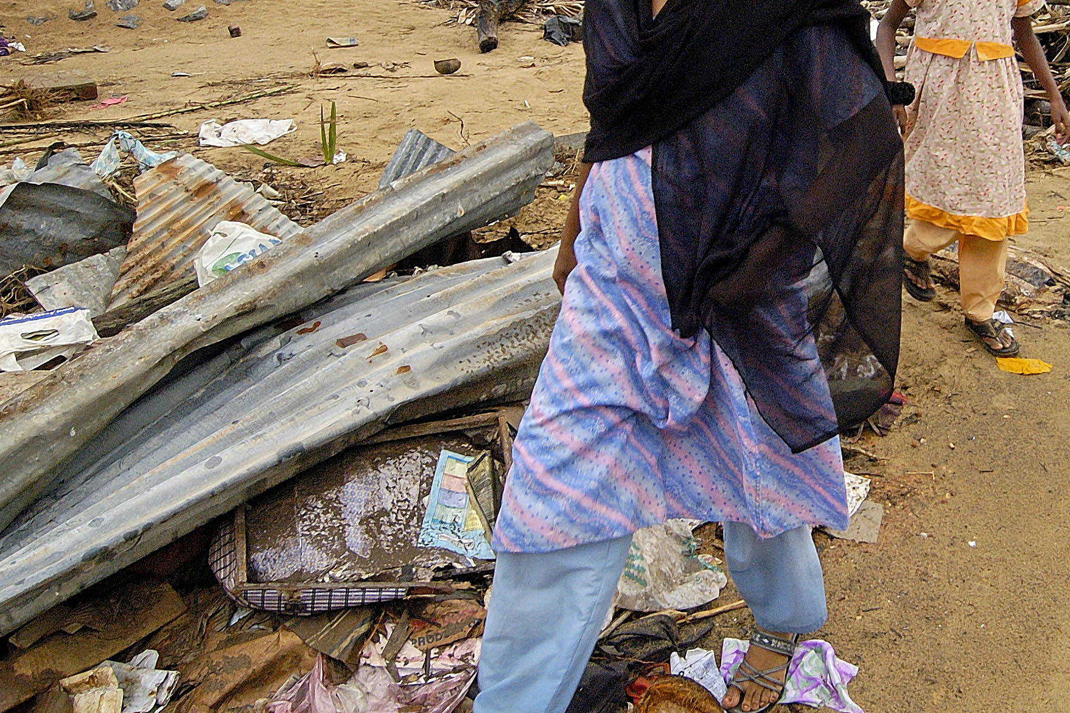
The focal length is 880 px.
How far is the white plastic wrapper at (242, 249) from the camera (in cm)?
293.9
